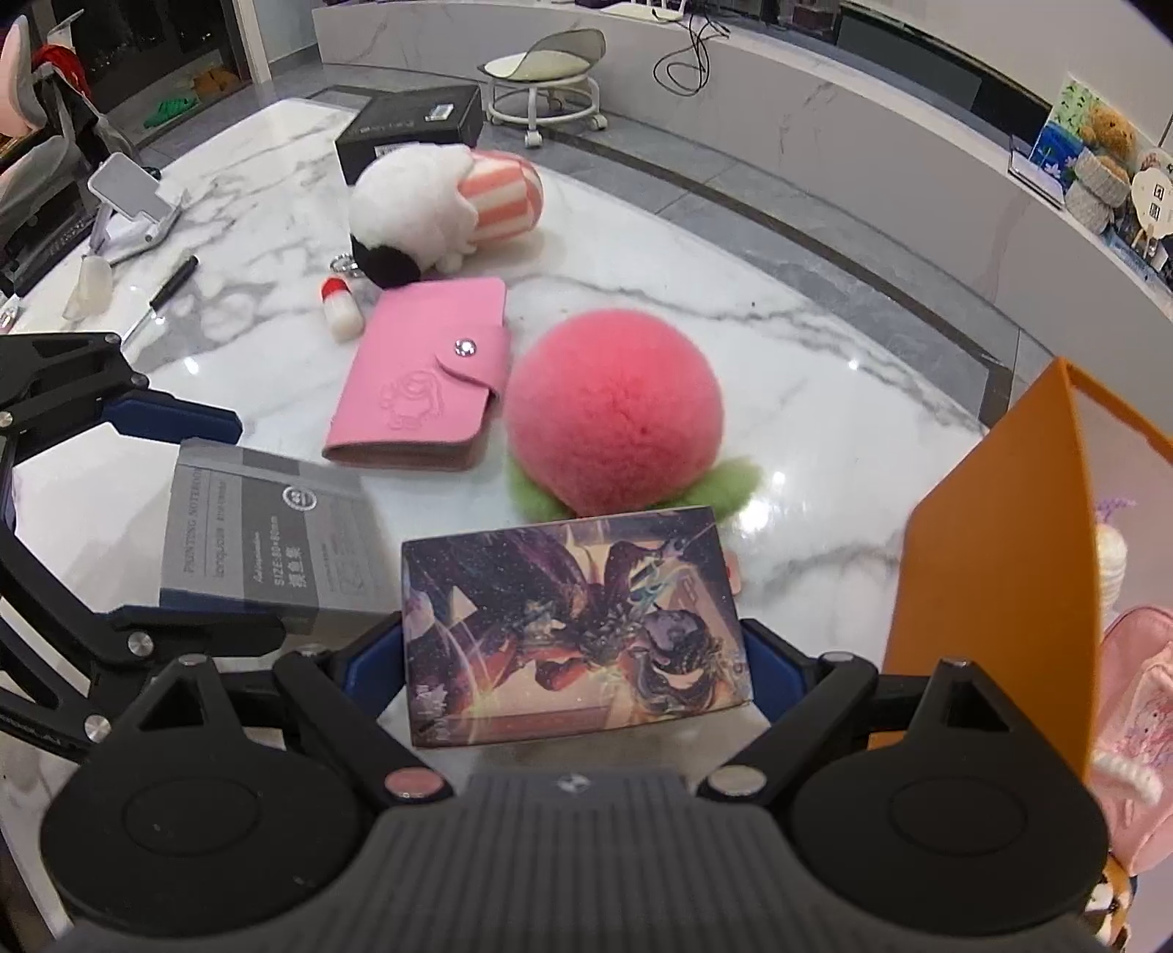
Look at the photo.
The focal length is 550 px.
Prompt: A bar sliding in from the right side of the image would reach which one last, the stool at column 543, row 74 or the notebook at column 272, row 543?
[A] the stool
[B] the notebook
Response: B

Prompt: To touch the stool at column 543, row 74 and then the notebook at column 272, row 543, should the gripper travel to the left or right?
[A] right
[B] left
Response: B

Prompt: Would the orange container at column 1005, row 528 have to move rightward in the picture to reach its centre?
[A] no
[B] yes
Response: A

